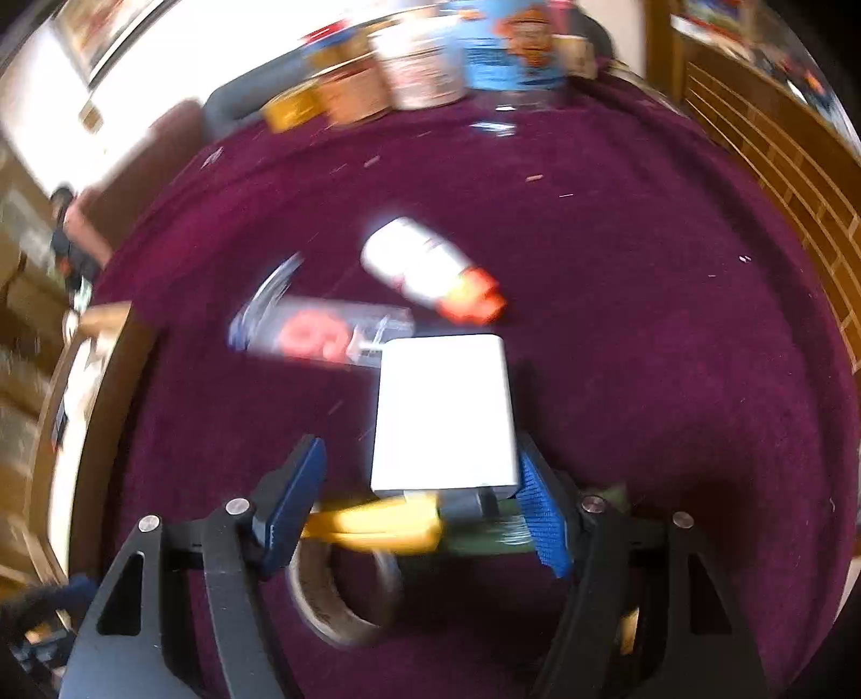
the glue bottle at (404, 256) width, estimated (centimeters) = 3.2
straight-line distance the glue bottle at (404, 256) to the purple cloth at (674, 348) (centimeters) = 13.2
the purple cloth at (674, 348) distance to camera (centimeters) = 11.6
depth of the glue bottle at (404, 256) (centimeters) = 14.7
